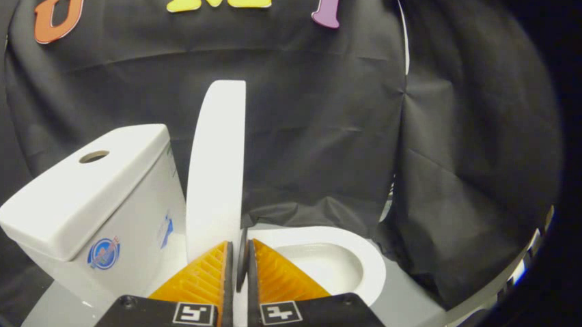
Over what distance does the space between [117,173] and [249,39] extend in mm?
767

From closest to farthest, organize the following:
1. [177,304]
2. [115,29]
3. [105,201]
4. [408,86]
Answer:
[177,304] < [105,201] < [115,29] < [408,86]

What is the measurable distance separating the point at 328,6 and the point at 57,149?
1473mm

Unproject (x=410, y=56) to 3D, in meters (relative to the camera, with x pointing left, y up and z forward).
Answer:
(-0.585, 0.530, 0.770)

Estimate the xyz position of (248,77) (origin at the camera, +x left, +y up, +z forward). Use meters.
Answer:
(0.156, 0.394, 0.805)

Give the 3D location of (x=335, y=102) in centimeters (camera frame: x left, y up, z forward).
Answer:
(-22.0, 32.1, 97.8)

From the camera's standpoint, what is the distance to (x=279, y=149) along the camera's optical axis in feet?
3.42

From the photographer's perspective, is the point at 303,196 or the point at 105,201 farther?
the point at 303,196

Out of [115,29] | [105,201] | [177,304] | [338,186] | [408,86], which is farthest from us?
[338,186]

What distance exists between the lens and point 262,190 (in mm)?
1139

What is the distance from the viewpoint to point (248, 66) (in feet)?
2.56

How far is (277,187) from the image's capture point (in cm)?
114.1

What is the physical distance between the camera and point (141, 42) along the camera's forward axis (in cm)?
55.4

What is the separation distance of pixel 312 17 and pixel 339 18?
0.14 meters

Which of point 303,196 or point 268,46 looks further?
point 303,196

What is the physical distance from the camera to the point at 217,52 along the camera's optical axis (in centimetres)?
70.0

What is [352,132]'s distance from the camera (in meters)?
1.06

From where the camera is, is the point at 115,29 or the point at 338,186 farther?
the point at 338,186

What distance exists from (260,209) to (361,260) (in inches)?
30.47

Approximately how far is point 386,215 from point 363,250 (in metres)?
0.88

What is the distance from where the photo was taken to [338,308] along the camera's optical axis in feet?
0.22

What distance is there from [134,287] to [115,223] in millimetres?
105

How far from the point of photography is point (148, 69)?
0.63 metres
